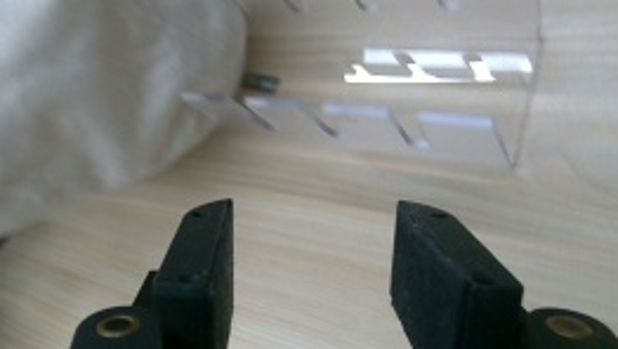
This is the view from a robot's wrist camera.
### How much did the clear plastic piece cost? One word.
Unknown

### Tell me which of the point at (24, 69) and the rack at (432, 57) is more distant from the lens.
rack

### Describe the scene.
Two black gripper fingers reach in from the bottom over a light wood-grain surface. Ahead of them is a clear plastic piece with slanted notches along its edges. A pale, fabric-like item fills the upper left.

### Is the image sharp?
No, it looks soft and somewhat blurry, especially in the background.

